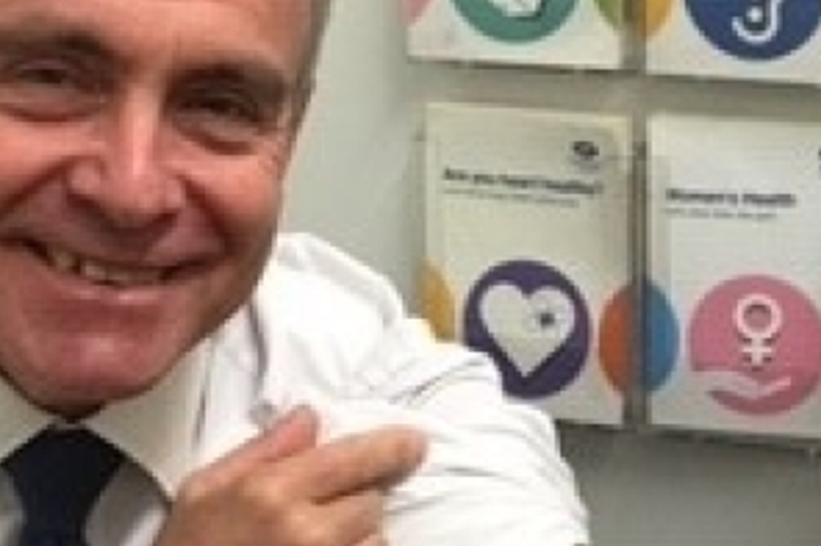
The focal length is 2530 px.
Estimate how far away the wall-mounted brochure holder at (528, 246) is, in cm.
225.0
